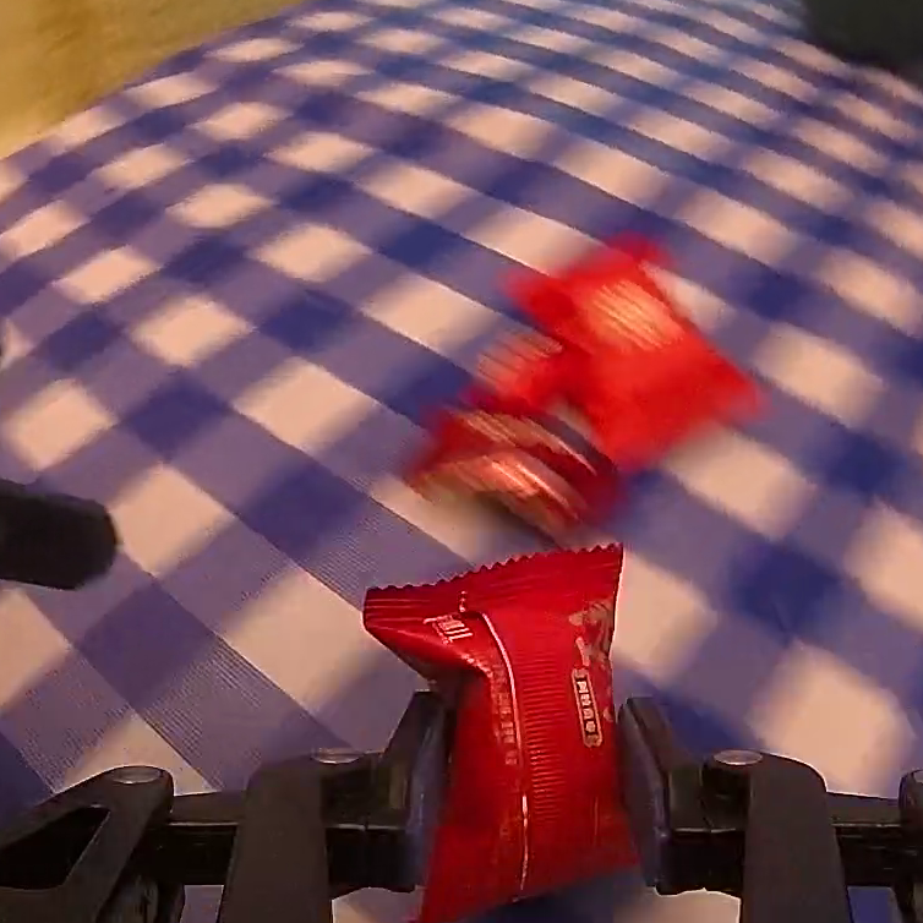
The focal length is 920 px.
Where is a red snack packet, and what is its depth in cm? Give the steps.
Pixel: (511, 643)
Edge pixels: (489, 566), (543, 892)
Size in pixels = √((543 − 489)² + (892 − 566)²) = 330 px
Real size ≈ 5.0 cm
Distance from the camera = focal length × real size / size in pixels = 920 × 5.0 / 330 = 13.9 cm
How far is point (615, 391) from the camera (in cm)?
23.6
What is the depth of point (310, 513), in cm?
21.9
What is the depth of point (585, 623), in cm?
13.4
